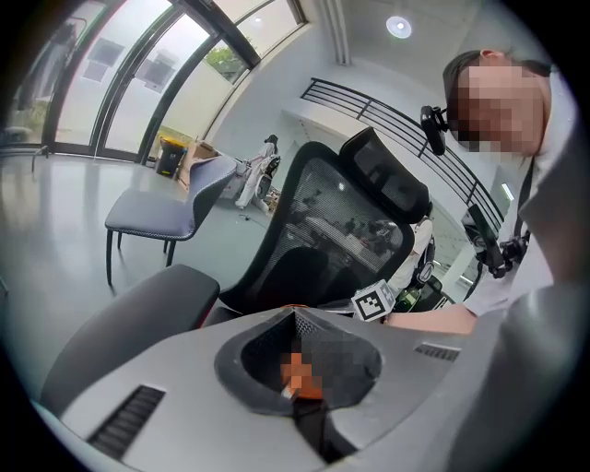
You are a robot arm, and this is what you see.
Q1. What's the distance from my viewpoint to the spot at pixel (x=384, y=294)?
A1. 0.9 feet, roughly.

Q2. is the spot at pixel (x=394, y=124) closer than 20 feet to the camera
Reply YES or NO.
A2. YES

Q3. distance camera the spot at pixel (x=291, y=113)
A3. Maybe 8.8 feet.

Q4. how far apart the spot at pixel (x=356, y=182) and the spot at pixel (x=254, y=135)
A4. Straight line: 11.0 feet.

Q5. how far away is the spot at pixel (x=291, y=246) from the camera in this shot
A5. Approximately 1.2 feet.

Q6. Measure how far the spot at pixel (x=394, y=124) and the spot at pixel (x=223, y=129) are from each other.
A6. Roughly 11.5 feet in a straight line.

Q7. Tell me the distance from the camera to the spot at pixel (x=223, y=129).
A7. Roughly 6.8 feet.

Q8. Quick one: depth of the spot at pixel (x=356, y=182)?
A8. That's 1.3 feet.

